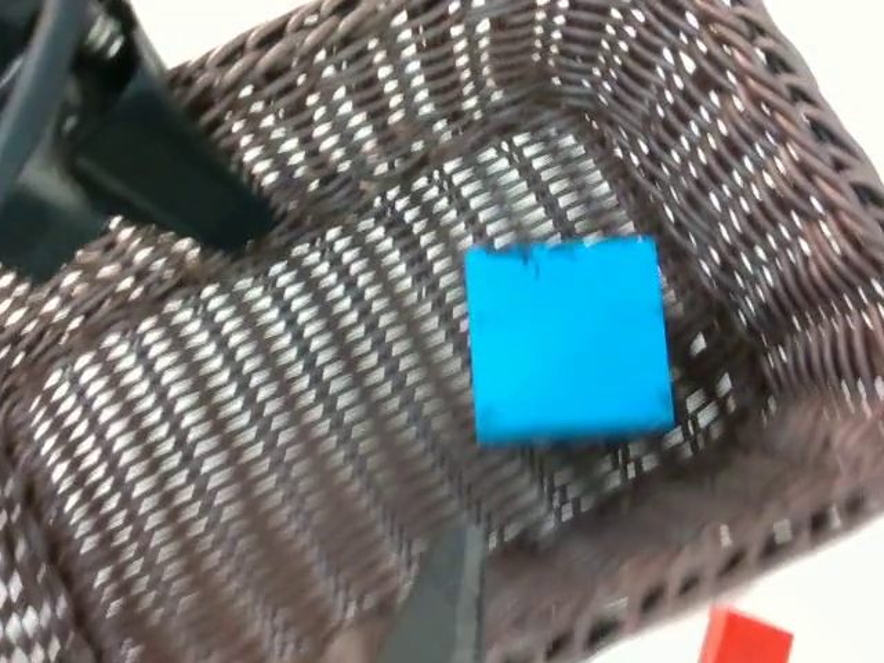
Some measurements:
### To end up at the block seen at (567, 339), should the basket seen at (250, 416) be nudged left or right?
right

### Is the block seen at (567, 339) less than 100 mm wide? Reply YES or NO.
YES

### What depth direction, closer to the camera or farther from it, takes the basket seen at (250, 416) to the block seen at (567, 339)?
closer

